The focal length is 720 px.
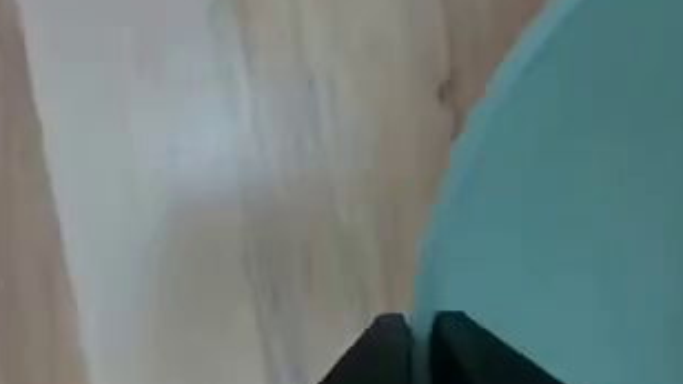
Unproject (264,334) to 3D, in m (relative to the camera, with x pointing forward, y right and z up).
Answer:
(0.173, -0.019, -0.035)

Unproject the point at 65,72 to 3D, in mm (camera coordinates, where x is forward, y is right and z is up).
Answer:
(171, -65, 28)

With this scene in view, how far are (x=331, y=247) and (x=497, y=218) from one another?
0.217ft

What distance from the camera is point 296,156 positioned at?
0.170 m

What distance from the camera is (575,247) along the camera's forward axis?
0.117m

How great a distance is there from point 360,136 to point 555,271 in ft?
0.219

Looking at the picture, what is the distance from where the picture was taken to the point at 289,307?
0.567ft

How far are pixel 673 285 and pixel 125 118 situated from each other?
0.406 ft

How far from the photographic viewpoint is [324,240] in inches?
6.74

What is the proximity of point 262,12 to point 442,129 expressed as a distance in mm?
50

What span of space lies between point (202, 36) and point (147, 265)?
0.056m

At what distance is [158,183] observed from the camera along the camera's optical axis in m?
0.172

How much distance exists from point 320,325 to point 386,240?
2.6 cm

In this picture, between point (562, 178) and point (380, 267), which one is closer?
point (562, 178)

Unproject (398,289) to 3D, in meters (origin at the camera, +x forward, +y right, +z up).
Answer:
(0.171, 0.014, -0.024)

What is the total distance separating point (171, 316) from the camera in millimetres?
174

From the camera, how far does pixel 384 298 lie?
172 mm

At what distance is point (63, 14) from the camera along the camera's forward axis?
0.170 meters

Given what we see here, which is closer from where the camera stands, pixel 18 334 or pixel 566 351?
pixel 566 351

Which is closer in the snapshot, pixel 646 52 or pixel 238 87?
pixel 646 52

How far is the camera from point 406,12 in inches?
6.57
